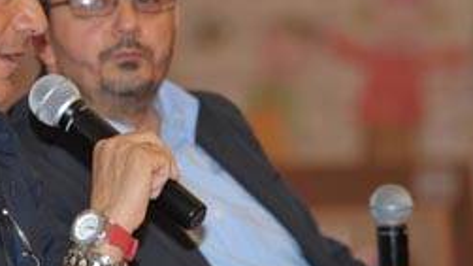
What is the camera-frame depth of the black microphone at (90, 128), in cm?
583.0
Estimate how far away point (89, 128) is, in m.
5.80
